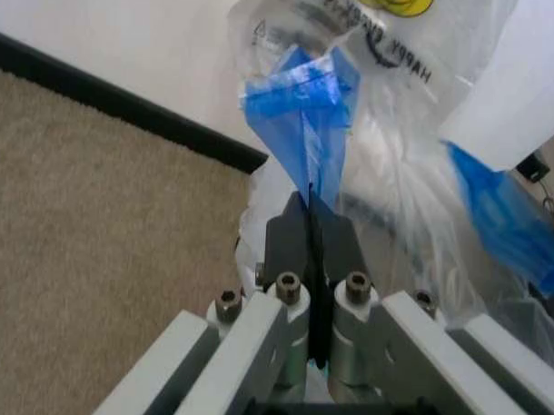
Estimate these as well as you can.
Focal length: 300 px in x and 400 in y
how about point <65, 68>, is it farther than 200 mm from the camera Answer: yep
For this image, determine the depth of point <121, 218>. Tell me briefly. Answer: Maybe 449 mm.
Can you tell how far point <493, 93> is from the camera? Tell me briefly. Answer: I'd estimate 528 mm.
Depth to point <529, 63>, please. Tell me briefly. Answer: I'd say 492 mm.
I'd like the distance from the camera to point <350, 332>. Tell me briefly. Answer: Approximately 83 mm.
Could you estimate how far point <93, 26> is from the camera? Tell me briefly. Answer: Close to 425 mm.
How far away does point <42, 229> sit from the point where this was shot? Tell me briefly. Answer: The depth is 392 mm.
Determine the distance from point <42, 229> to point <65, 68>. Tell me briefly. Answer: Somewhere around 197 mm.
